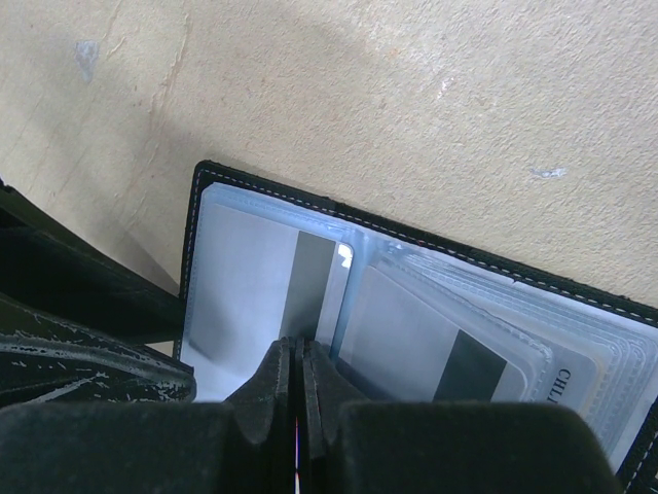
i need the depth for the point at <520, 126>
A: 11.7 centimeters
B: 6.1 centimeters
A
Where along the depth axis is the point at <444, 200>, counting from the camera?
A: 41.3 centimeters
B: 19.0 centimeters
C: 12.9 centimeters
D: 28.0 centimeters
C
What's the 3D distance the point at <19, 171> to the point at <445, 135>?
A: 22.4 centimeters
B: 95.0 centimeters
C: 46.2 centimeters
A
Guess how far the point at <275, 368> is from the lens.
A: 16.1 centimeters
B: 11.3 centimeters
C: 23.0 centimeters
B
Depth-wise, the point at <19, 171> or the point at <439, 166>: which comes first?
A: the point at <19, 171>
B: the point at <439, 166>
B
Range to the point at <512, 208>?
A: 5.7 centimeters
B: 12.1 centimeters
B
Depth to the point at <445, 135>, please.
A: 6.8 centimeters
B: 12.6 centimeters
B
